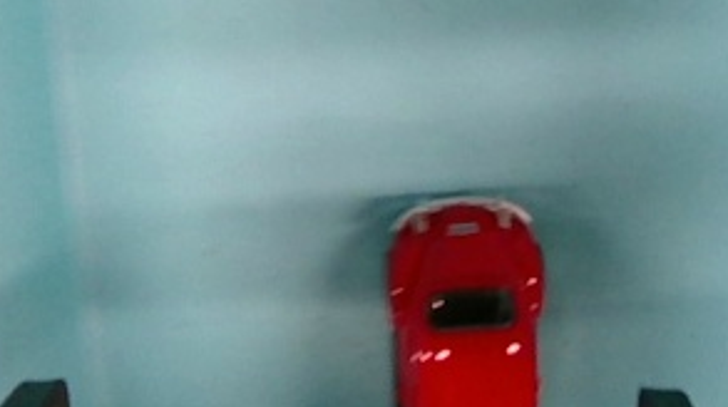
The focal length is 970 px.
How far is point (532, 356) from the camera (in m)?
0.271
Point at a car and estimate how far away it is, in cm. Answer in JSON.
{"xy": [465, 271], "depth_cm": 26.8}
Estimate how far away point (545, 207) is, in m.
0.300
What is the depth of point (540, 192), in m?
0.299
